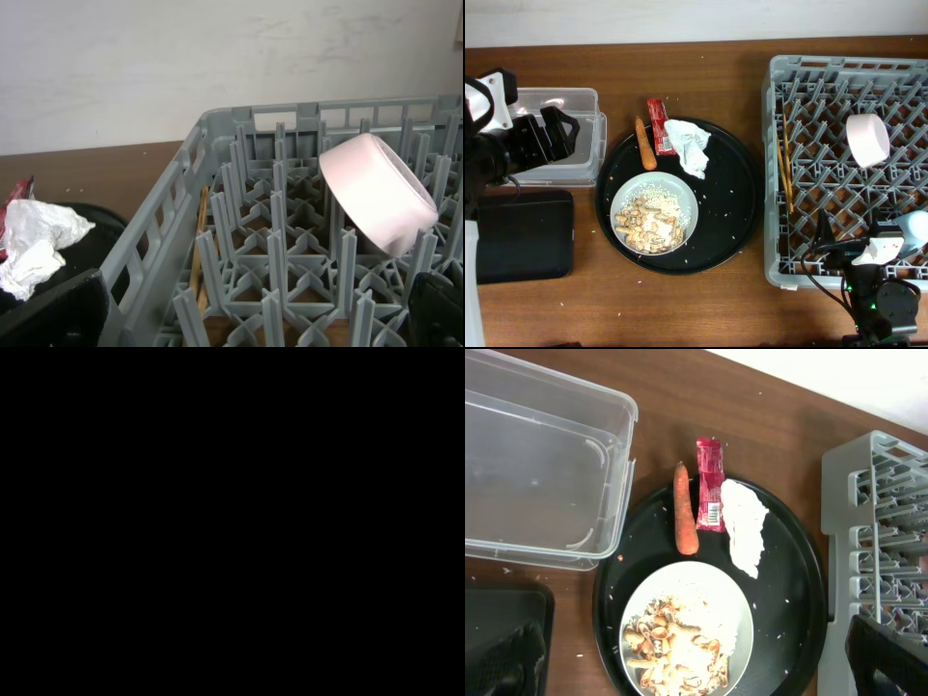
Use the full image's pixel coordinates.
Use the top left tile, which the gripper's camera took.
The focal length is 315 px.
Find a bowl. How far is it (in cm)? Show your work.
Position in the image: (380, 194)
Endpoints: (339, 144), (414, 237)
Apparent size = √((414 - 339)² + (237 - 144)²) = 119 px
True size ≈ 10.2 cm
Distance from the camera = focal length · true size / apparent size = 315 · 10.2 / 119 = 27.0 cm
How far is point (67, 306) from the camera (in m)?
0.075
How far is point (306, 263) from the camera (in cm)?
30.9
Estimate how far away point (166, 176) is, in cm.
30.9
